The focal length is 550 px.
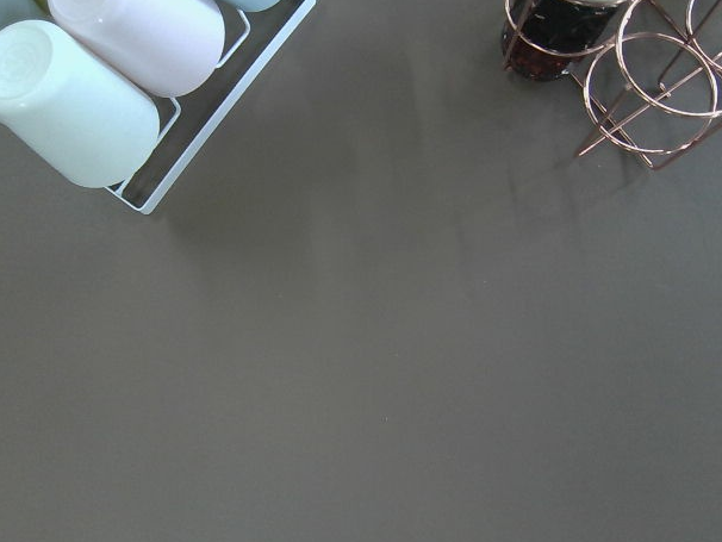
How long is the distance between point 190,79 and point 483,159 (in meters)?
0.22

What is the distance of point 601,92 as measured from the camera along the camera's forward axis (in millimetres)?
436

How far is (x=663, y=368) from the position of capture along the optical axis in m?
0.40

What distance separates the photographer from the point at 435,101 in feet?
1.46

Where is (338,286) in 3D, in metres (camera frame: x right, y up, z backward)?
(-0.017, -0.012, -0.429)

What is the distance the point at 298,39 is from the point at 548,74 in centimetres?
20.3

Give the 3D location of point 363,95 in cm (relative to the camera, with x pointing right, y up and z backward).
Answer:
(0.2, 14.2, -44.9)

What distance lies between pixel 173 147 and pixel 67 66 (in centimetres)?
15.2

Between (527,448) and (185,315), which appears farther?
(185,315)

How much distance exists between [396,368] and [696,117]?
290mm

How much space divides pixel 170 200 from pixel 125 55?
14.0 centimetres

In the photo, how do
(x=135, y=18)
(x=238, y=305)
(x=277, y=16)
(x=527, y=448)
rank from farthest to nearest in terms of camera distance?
(x=277, y=16)
(x=238, y=305)
(x=527, y=448)
(x=135, y=18)

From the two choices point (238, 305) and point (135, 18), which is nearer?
point (135, 18)

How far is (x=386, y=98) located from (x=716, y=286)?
0.944 ft

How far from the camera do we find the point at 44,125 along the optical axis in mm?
310

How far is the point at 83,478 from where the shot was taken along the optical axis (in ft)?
1.39

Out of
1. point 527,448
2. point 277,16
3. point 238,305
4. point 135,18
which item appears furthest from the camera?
point 277,16

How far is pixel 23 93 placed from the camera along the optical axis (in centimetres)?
29.5

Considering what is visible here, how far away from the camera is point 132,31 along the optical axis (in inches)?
12.51

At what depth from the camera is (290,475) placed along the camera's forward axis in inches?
16.22

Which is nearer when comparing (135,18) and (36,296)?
(135,18)

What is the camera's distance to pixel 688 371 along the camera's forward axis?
1.317ft

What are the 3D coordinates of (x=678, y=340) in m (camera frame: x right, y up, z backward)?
(0.232, -0.051, -0.405)
